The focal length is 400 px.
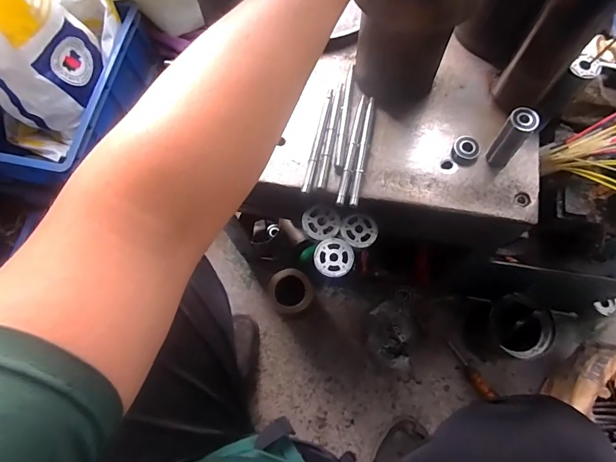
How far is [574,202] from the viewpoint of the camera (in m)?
0.598

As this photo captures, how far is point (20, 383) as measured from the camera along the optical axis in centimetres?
18.3

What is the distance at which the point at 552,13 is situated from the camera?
17.07 inches

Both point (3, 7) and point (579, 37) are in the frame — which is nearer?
point (579, 37)

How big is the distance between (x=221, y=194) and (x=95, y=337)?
0.369 feet

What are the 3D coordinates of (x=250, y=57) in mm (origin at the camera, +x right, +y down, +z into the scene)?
(-37, -111, 260)

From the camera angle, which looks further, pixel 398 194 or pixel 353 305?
pixel 353 305

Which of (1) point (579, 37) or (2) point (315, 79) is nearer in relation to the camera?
(1) point (579, 37)

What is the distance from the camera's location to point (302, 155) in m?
0.544

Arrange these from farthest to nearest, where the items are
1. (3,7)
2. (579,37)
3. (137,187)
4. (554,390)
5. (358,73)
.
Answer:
(554,390) → (3,7) → (358,73) → (579,37) → (137,187)

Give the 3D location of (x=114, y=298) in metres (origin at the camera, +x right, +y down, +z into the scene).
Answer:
(-0.103, 0.036, 0.215)

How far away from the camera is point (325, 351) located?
34.19 inches

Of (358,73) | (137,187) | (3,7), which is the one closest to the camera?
(137,187)

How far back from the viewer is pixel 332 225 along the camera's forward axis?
0.553 m

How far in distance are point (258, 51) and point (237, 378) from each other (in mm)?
410

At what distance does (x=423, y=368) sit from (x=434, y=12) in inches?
27.71

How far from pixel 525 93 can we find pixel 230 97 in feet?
1.479

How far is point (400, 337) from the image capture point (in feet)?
2.810

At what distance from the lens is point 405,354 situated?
0.828m

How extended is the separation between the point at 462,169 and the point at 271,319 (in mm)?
552

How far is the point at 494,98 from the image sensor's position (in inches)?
22.13

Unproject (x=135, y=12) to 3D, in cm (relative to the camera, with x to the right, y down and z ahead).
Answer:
(-35.2, -44.6, 83.2)

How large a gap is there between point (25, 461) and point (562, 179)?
0.698 metres
